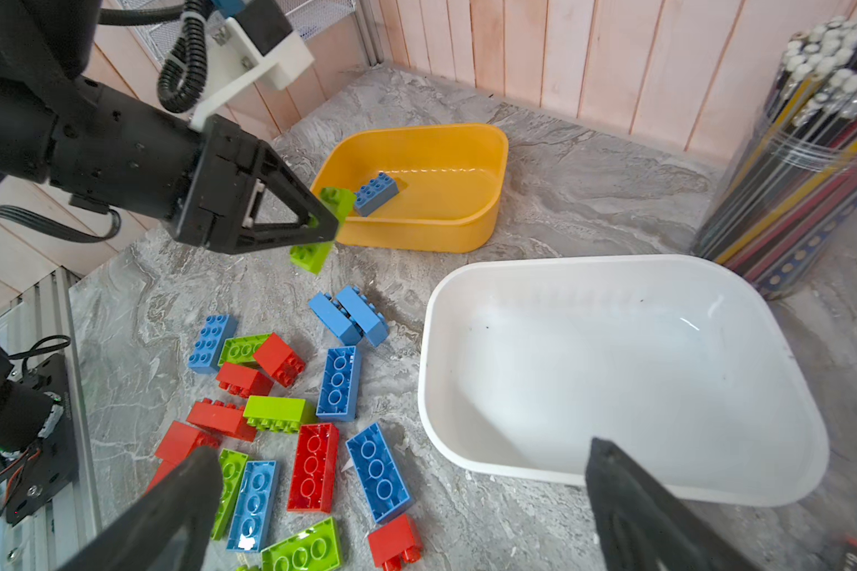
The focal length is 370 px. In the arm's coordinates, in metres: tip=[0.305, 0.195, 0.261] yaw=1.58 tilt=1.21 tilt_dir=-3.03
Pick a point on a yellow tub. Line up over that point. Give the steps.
Yellow tub: pixel (458, 197)
Spot straight below the gripper: (481, 554)
Offset right in the image ≈ 0.026 m (measured in the arm's xy plane; from this camera angle, the point appears left of the landing spot)
Offset up in the image ≈ 0.353 m
Image right, in the arm's axes = (cos(yaw), sin(yaw)) = (cos(1.58), sin(1.58)) = (-0.009, 1.000)
Image up, in the arm's axes = (-sin(yaw), cos(yaw)) = (-1.000, -0.009)
Move = offset right * image right + offset up * image up = 0.026 * (-0.009, 1.000) + 0.353 * (-1.000, -0.009) = (-0.353, 0.023) m
Target = tip + move = (0.305, 0.195) + (-0.353, 0.023) = (-0.048, 0.218) m
Distance to move = sqrt((-0.353)^2 + 0.023^2) = 0.354 m
Lined up before the move (within 0.02 m)? 0.354 >= 0.02, so no
